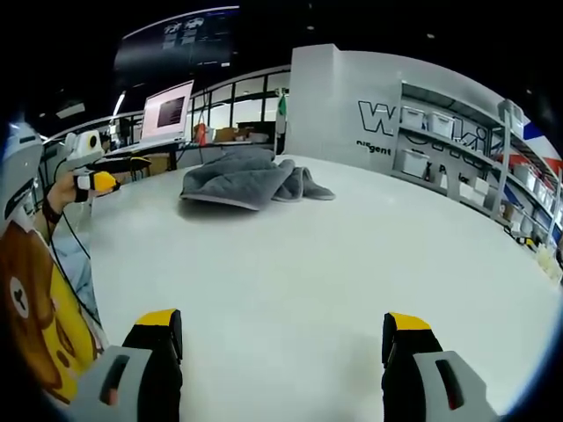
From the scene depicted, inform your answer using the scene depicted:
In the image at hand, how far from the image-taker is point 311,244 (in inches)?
9.30

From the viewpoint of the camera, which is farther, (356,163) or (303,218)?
(356,163)

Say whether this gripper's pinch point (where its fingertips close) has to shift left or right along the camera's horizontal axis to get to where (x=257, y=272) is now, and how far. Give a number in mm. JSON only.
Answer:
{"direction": "left", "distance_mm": 37}

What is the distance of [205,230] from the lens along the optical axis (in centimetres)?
24.7

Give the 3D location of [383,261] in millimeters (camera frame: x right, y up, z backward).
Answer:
(128, -46, -209)

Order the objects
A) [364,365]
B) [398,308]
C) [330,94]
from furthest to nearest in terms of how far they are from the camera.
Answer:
[330,94] > [398,308] > [364,365]

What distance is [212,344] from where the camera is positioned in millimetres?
106

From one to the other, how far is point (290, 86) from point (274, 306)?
324.7 cm

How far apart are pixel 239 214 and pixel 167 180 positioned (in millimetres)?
388

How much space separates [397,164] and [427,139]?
2.438 feet

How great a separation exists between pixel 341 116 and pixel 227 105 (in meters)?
3.16

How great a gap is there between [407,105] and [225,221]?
9.360 feet

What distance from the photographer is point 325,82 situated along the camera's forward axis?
84.08 inches

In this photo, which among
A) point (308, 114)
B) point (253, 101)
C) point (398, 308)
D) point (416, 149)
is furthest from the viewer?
point (253, 101)

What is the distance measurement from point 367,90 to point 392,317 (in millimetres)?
3059

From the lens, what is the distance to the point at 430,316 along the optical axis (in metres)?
0.12

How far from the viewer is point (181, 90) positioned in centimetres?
51.9

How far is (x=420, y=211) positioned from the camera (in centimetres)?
41.3

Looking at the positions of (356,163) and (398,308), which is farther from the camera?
(356,163)

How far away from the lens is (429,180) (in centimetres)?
159.5

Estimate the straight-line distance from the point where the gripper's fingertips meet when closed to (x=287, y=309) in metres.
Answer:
0.02

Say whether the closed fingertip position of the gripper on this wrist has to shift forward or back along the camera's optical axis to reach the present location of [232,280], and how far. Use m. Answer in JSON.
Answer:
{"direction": "forward", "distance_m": 0.041}

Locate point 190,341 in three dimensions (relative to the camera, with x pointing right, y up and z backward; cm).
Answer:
(-6.8, -8.5, -10.4)

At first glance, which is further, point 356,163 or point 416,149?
point 356,163

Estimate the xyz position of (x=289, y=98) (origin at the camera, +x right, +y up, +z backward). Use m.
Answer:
(0.107, 2.071, -2.495)

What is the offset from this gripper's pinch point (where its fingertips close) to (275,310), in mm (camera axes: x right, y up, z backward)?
(-17, -15, -14)

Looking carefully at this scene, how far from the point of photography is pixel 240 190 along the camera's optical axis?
267mm
